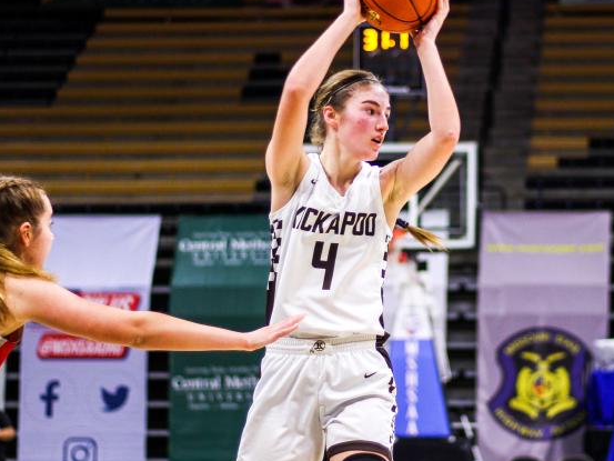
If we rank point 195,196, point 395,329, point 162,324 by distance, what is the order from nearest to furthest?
1. point 162,324
2. point 395,329
3. point 195,196

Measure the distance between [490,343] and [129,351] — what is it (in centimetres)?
438

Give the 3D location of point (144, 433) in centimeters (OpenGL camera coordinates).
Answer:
(-195, -245, -1658)

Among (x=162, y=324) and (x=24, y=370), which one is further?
(x=24, y=370)

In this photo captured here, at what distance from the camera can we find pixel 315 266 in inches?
181

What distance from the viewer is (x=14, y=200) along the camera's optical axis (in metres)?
3.80

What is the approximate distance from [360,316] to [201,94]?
1663 centimetres

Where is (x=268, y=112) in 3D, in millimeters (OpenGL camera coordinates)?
(-571, 1727, -20367)

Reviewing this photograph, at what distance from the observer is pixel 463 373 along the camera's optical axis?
17653 mm

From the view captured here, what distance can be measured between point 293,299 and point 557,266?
12708 mm

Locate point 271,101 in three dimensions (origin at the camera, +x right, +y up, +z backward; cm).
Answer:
(-53, 191, -2054)

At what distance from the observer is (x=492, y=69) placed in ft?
69.6

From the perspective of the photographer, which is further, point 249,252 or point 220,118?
point 220,118

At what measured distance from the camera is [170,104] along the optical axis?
2090 centimetres

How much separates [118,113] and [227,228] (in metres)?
4.18

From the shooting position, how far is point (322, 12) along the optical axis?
22.6 metres

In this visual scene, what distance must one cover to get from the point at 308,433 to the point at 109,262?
506 inches

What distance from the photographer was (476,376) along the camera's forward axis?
17404 mm

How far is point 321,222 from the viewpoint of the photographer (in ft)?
15.2

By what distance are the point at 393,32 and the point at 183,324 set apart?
196 cm

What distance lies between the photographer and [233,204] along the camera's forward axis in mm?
18497

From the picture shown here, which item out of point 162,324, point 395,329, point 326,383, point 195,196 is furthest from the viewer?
point 195,196
